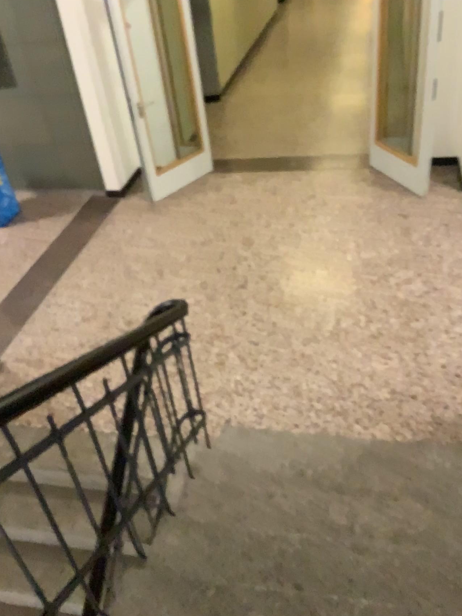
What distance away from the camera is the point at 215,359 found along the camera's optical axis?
4.05 metres

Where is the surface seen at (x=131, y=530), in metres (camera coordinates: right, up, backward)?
(-0.39, -0.88, -2.30)

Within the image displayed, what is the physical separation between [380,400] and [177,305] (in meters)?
1.55

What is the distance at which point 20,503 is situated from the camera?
3.28m

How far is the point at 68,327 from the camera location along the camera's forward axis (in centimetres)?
451

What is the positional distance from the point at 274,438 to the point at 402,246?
7.91 feet

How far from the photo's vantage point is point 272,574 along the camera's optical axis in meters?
2.07

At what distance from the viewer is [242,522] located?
2.39m

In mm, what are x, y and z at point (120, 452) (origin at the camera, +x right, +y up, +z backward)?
(-414, -540, -2174)

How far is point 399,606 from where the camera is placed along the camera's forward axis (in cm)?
189

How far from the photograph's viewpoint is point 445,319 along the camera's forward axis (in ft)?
13.5

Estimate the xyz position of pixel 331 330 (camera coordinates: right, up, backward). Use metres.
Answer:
(0.72, -0.16, -4.17)

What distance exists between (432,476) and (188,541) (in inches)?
46.9

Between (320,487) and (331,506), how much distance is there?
160mm

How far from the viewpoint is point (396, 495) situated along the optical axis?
2.56 metres

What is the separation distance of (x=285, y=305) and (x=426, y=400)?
52.6 inches

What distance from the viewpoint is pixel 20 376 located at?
4.07 meters

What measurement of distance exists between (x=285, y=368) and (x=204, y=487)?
4.58ft
